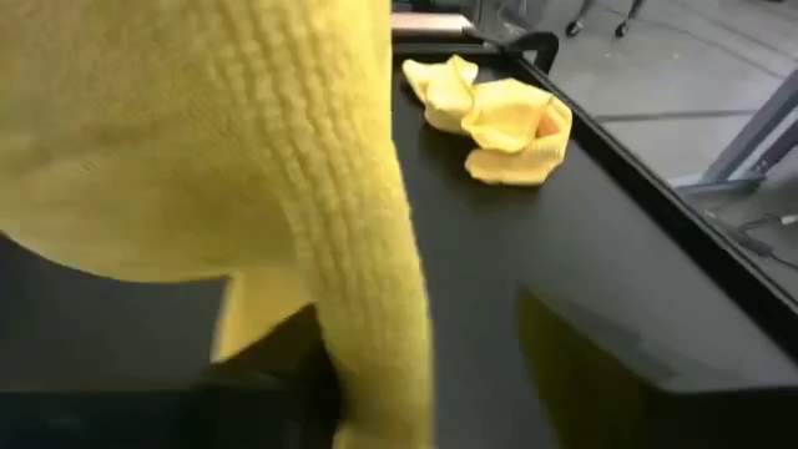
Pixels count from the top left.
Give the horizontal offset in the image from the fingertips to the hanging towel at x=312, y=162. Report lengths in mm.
left 25
